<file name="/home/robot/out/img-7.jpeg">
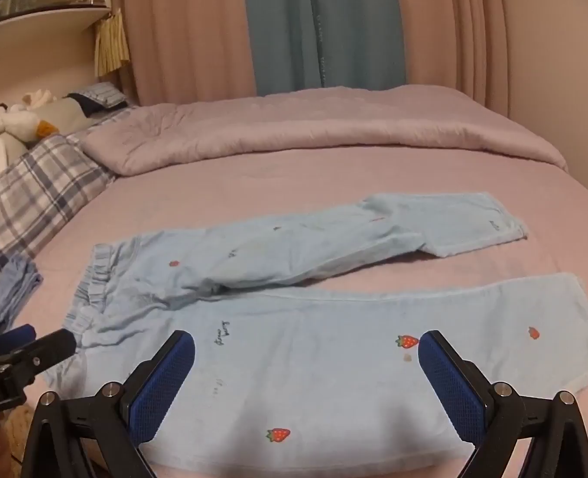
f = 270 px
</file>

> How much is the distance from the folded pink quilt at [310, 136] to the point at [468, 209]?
446 millimetres.
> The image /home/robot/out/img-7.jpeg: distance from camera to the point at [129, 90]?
1248 millimetres.
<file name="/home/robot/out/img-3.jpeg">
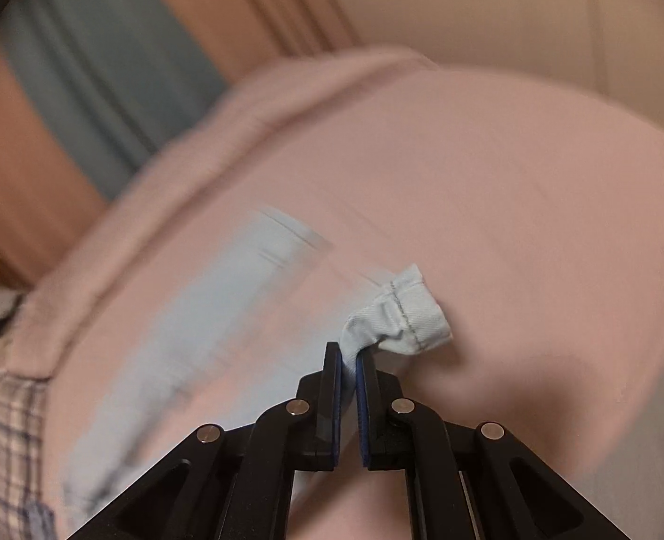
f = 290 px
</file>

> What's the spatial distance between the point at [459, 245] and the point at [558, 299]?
93 millimetres.
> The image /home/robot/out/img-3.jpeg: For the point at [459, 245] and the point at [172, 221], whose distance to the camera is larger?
The point at [172, 221].
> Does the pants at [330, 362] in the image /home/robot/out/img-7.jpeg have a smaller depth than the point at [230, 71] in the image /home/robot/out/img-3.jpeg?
Yes.
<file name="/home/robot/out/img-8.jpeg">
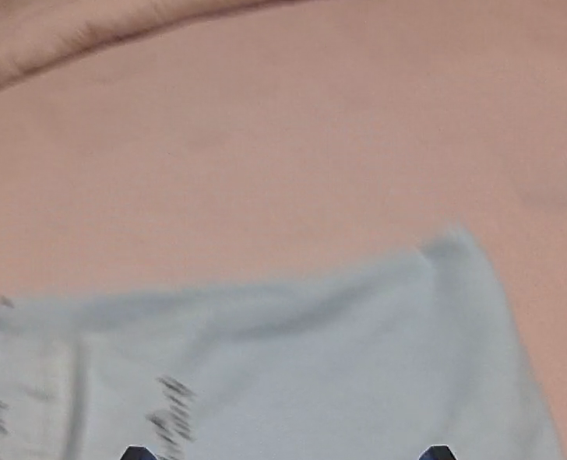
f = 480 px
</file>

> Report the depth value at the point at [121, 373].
194 millimetres.
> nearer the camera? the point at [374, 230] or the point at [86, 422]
The point at [86, 422].
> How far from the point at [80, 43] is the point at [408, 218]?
606 millimetres.
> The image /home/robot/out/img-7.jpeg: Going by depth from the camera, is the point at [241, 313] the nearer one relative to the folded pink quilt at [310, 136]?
Yes.
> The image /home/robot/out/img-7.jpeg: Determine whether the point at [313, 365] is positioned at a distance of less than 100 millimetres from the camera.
No.
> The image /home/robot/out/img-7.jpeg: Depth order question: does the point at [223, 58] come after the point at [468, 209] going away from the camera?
Yes.
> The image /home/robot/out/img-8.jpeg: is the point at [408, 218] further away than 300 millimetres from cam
No.
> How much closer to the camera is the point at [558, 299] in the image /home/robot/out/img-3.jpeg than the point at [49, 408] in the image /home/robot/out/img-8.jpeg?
35 millimetres.
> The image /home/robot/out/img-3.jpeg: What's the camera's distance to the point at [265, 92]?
729 millimetres.
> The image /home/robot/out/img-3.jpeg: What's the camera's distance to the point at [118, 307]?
533 millimetres.
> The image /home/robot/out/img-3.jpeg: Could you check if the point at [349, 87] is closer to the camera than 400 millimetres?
No.
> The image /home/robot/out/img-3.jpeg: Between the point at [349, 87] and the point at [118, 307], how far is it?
746 millimetres.
